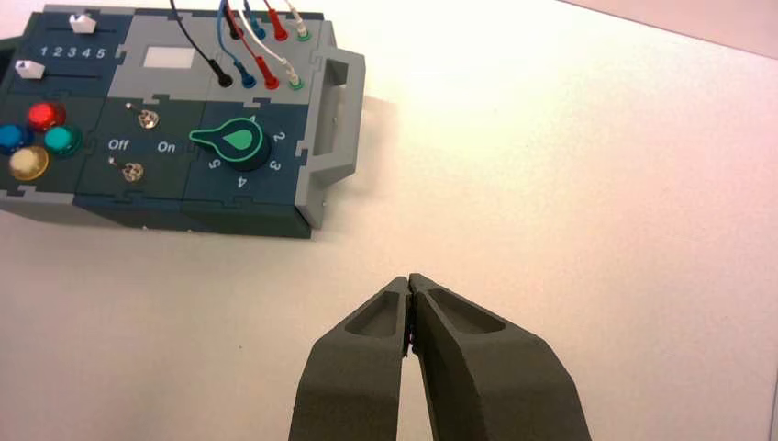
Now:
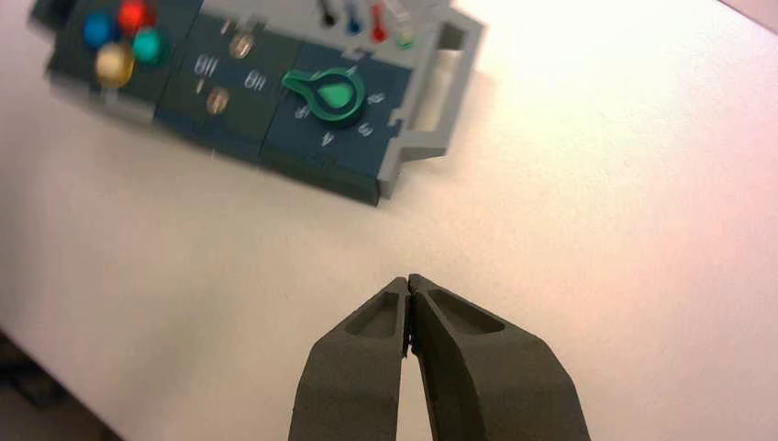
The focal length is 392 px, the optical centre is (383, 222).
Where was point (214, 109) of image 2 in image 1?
[131, 177]
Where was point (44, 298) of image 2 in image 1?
out of view
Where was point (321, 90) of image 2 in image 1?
[226, 136]
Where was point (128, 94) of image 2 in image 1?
[46, 182]
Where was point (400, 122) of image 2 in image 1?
[306, 151]
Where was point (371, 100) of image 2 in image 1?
[276, 138]
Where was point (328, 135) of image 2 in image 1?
[242, 177]
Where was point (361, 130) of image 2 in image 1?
[272, 165]
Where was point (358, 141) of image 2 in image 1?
[270, 177]
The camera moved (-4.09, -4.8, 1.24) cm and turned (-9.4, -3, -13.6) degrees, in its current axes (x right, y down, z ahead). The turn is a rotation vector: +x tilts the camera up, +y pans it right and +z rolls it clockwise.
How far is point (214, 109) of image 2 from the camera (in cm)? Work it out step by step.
Match in image 1: (131, 177)
Lens distortion: small
With the camera's turn undone = (131, 177) rotated by (9.4, 3, 13.6) degrees = (174, 56)
Parallax in y = 56 − 109 = -53 px
Pixels from centre = 56 − 222 = -166 px
Depth = (focal length × move down − pixels from centre × move ahead) ÷ parallax = (392 × (-4.8) − (-166) × 1.24) ÷ (-53) = (-1881.6 − (-205.84)) ÷ (-53) = -1675.76 ÷ (-53) = 31.6 cm
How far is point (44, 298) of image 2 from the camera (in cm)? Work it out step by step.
Match in image 1: out of view, so can't triangulate
Depth by eye ≈ 39.4 cm
